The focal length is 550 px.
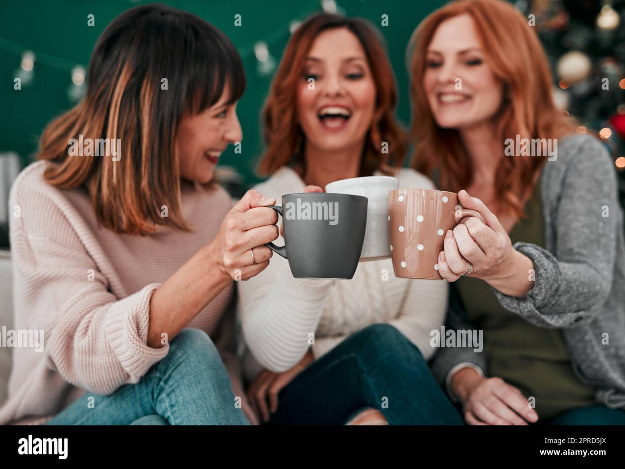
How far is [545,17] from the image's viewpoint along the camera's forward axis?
1841 mm

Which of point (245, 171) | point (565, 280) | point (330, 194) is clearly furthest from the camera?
point (245, 171)

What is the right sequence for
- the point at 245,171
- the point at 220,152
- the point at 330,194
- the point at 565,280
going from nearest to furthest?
1. the point at 330,194
2. the point at 565,280
3. the point at 220,152
4. the point at 245,171

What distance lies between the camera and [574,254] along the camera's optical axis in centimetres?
104

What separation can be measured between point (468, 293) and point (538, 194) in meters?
0.27

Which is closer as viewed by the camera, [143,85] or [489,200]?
[143,85]

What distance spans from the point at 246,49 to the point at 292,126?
8.9 inches

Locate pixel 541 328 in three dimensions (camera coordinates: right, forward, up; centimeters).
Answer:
(47, 112, -19)

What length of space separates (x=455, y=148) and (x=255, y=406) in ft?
2.47

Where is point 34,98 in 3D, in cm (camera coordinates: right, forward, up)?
(-95, 186, 46)

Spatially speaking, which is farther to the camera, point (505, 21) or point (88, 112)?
point (505, 21)

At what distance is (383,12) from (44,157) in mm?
1259

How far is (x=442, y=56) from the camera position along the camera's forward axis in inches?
49.0

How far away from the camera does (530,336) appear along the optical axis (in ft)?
3.70

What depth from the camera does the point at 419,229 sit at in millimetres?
690

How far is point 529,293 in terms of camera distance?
2.84 feet

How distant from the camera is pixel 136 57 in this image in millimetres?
960

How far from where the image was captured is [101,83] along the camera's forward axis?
978 mm

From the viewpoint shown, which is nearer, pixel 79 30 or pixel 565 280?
pixel 565 280

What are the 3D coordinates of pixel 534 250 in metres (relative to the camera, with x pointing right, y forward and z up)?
(0.35, 0.87, -0.03)

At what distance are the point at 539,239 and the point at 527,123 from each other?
27 cm

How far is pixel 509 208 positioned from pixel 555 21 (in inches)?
39.9

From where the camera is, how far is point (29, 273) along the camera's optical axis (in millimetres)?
909
